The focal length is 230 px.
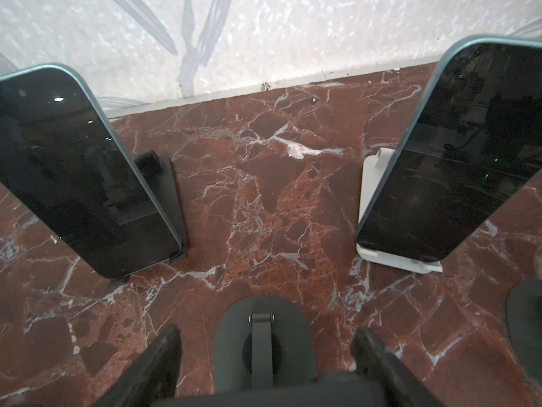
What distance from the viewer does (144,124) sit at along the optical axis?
0.980 ft

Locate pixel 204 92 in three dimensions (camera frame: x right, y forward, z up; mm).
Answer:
(-102, 343, 156)

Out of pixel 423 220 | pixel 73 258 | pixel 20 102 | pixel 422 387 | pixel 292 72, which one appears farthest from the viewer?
pixel 292 72

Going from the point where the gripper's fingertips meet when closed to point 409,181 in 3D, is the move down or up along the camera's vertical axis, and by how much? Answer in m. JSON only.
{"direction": "up", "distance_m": 0.064}

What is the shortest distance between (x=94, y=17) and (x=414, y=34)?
0.407m

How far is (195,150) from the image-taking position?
27.8 cm

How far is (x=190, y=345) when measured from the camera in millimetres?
192

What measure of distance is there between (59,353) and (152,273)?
9.4cm

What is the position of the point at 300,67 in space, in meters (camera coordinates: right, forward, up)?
(0.043, 0.341, 0.187)

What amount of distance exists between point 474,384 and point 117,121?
445 millimetres

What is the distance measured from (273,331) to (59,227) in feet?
0.579

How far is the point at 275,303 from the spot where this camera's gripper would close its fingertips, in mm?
113

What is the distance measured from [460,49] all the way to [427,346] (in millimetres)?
194

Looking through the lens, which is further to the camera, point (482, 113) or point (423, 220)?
point (423, 220)

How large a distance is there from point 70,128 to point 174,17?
21.0 cm

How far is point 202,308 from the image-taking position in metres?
0.203

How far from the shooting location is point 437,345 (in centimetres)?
18.7

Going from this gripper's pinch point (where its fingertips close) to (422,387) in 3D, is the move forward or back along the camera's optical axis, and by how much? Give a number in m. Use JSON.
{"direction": "back", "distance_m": 0.030}

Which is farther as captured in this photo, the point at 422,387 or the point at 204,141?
the point at 204,141

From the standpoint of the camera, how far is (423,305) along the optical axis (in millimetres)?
199

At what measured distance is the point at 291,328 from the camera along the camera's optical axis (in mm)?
192

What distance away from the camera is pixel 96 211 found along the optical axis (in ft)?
0.523

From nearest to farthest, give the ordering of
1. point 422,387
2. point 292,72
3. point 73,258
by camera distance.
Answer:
point 422,387 < point 73,258 < point 292,72

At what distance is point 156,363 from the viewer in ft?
0.238

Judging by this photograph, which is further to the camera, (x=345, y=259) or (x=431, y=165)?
(x=345, y=259)

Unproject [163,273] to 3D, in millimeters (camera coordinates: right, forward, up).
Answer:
(-104, 217, -63)

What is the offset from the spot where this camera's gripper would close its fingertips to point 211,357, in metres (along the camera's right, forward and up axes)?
(-0.045, 0.094, -0.068)
